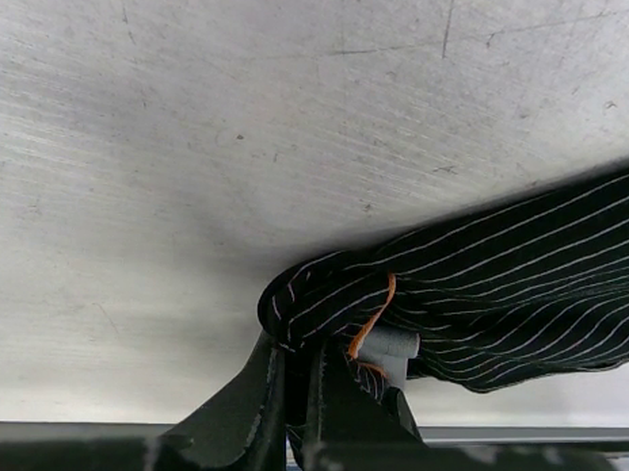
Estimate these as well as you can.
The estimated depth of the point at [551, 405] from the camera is 32.2 cm.
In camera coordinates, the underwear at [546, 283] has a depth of 14.5 cm.
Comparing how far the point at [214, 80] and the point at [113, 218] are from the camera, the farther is the point at [113, 218].
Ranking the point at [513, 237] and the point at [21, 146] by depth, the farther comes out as the point at [513, 237].
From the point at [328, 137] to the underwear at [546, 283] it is 7.9 cm.
